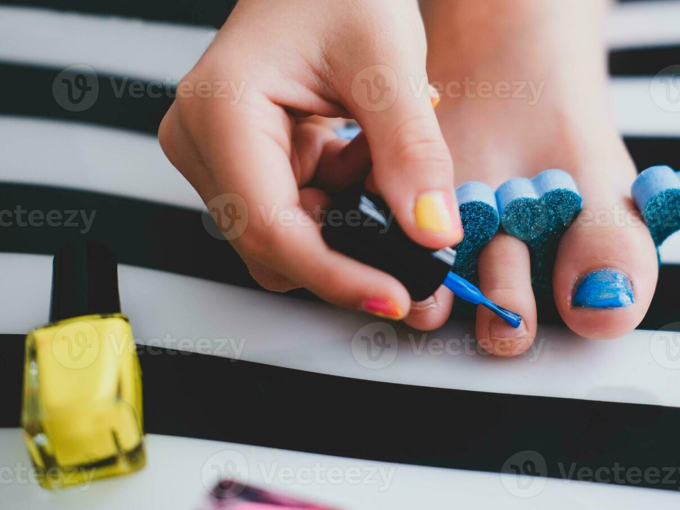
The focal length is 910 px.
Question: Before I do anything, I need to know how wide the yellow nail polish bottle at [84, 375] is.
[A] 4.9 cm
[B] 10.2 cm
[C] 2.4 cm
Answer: C

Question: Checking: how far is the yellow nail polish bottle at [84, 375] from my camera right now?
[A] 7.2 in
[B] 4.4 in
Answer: A

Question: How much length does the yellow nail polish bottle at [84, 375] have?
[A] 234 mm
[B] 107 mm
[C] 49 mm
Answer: C

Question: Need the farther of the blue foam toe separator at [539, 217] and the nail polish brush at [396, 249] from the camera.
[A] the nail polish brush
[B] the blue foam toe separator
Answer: B

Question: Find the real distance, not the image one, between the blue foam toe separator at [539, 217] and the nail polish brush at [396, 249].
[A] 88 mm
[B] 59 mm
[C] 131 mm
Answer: B

